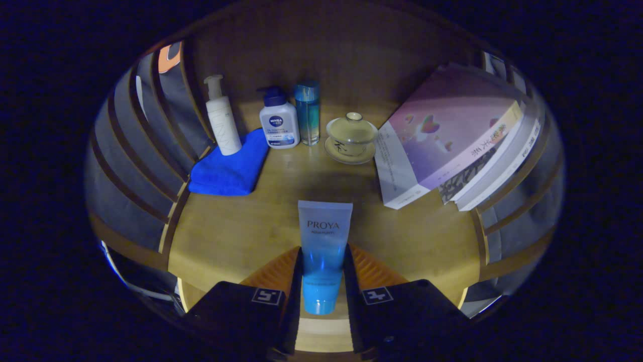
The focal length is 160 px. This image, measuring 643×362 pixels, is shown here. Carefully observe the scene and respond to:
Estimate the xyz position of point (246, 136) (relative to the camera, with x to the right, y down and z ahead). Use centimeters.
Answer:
(-16.3, -11.2, 29.1)

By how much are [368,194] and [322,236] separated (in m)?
0.129

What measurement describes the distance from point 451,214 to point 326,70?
1.073ft

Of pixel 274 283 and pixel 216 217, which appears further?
pixel 216 217

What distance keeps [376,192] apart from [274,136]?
0.645ft

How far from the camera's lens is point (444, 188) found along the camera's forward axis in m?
0.219

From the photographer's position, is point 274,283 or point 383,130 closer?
point 274,283

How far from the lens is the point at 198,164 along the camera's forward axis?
0.219m

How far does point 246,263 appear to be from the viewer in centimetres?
16.1

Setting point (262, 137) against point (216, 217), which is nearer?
point (216, 217)

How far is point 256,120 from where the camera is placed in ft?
0.895

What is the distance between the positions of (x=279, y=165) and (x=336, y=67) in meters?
0.207

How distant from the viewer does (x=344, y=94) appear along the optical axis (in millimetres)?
224

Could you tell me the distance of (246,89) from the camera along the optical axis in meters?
0.207

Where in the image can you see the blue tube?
(324, 251)

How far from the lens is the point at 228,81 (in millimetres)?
183

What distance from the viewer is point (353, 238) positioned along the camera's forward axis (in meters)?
0.188

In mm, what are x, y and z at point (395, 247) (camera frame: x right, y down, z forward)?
(89, 93, 177)
